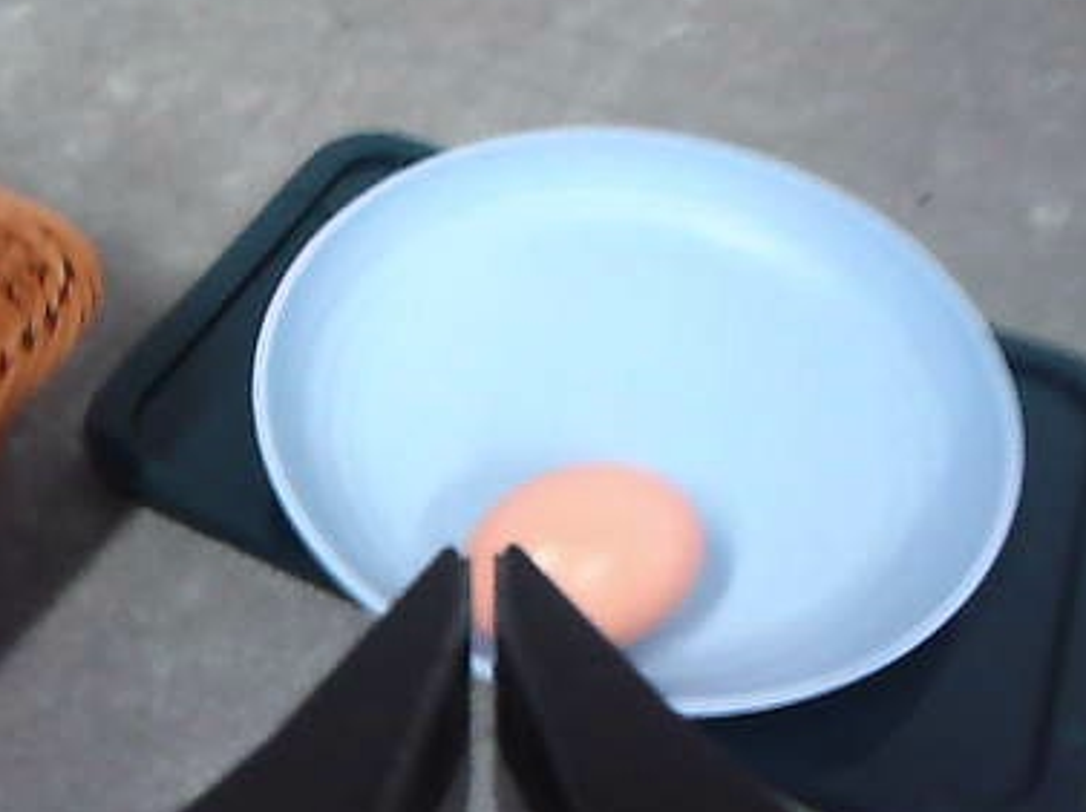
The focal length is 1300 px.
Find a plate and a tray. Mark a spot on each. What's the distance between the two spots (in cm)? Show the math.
Plate: at (672, 303), depth ≈ 39.2 cm
Tray: at (960, 752), depth ≈ 30.2 cm
Difference in the image plane ≈ 11.4 cm
Depth difference = 39.2 − 30.2 = 9.0 cm
Distance = √(difference in the image plane² + depth difference²) = √(11.4² + 9.0²) = 14.5 cm
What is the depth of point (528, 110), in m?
0.474
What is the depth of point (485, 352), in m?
0.379
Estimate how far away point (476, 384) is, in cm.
37.1
